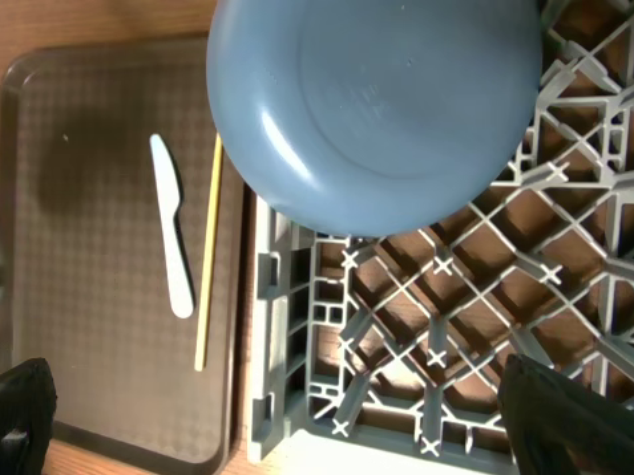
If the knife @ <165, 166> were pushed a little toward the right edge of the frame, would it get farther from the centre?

no

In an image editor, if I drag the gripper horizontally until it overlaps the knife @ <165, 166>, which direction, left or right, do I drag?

left

